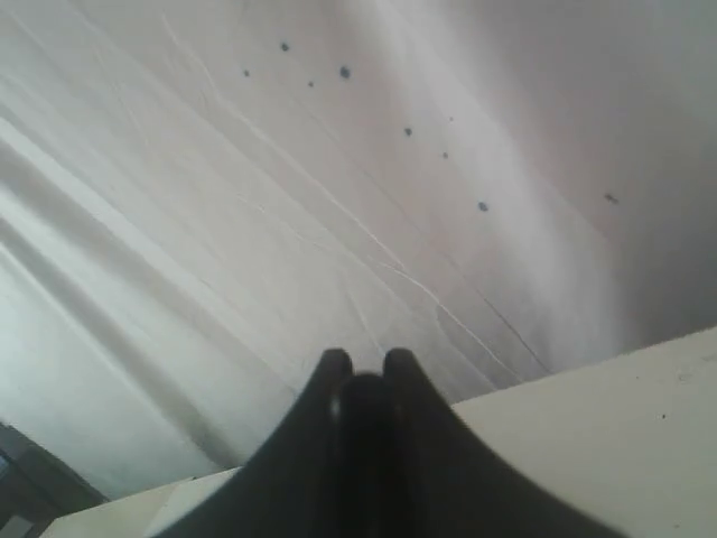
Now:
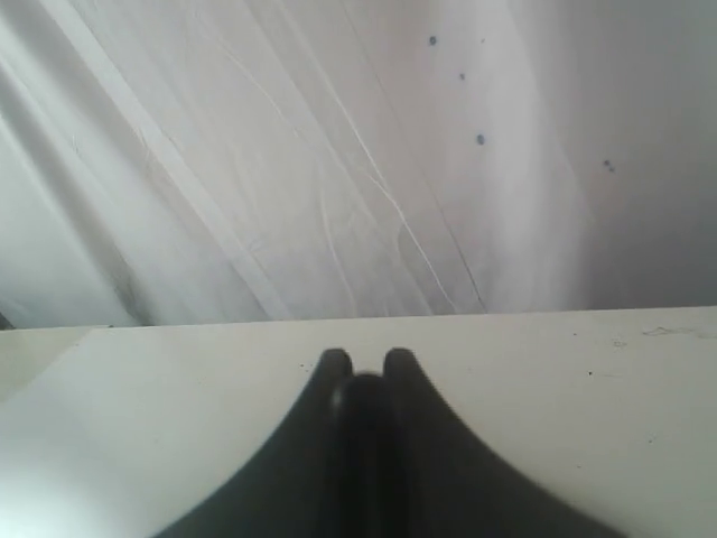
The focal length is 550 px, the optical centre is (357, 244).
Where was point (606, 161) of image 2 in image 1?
[608, 196]
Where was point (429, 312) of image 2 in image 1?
[493, 388]
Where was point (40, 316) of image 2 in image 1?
[132, 483]
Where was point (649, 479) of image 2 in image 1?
out of view
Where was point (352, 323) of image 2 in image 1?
hidden
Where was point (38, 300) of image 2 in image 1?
[127, 468]
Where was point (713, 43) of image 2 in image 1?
[665, 61]
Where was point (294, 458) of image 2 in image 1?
on the gripper
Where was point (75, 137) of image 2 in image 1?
[128, 304]
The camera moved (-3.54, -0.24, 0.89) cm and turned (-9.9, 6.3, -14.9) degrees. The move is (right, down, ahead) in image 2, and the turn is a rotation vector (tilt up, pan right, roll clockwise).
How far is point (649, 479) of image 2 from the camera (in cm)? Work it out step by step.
In image 1: out of view, so can't triangulate
Depth ≈ 33.7 cm
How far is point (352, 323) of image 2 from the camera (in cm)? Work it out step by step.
In image 1: hidden, so can't triangulate
Depth ≈ 66.9 cm
